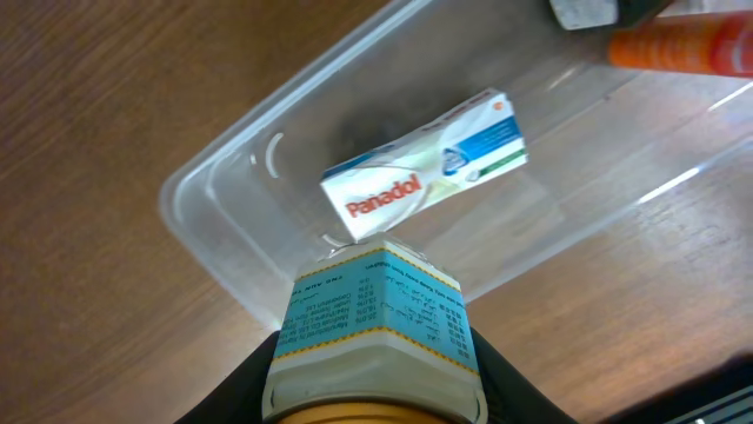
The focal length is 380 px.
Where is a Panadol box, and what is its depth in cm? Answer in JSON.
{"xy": [424, 174], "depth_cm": 23.2}
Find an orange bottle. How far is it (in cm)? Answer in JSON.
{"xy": [682, 47], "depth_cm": 18.5}
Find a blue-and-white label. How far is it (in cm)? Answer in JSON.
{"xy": [374, 320], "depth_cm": 7.1}
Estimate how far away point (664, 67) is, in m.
0.203
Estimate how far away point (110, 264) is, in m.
0.296
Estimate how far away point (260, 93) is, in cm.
24.8
